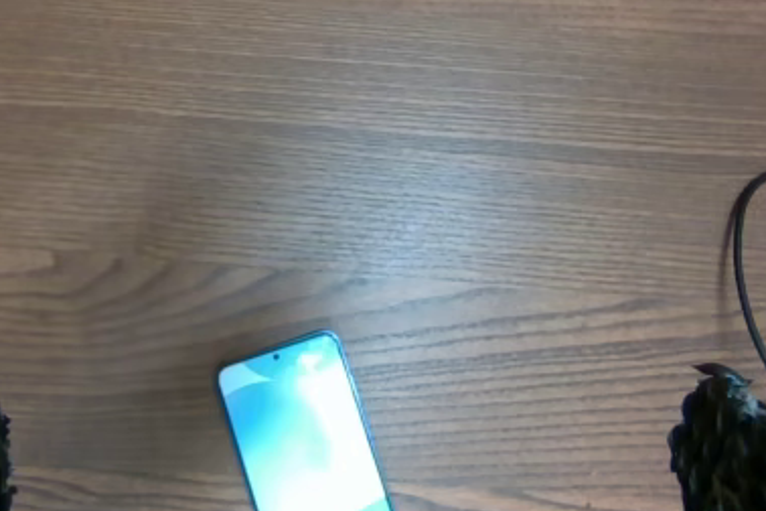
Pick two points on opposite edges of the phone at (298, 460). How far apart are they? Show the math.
True span ≈ 7.5 cm
Endpoints: (246, 477), (370, 439)
Span in pixels = sqrt((370 - 246)^2 + (477 - 439)^2) = 130 px
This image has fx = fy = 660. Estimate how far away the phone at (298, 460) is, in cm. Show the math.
Depth = focal length * true span / span in pixels = 660 * 7.5 / 130 = 38.1 cm
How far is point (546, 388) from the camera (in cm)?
40.5
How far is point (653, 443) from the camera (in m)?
0.41
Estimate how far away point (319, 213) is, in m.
0.41
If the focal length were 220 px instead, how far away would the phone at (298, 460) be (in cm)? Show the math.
Depth = focal length * true span / span in pixels = 220 * 7.5 / 130 = 12.7 cm
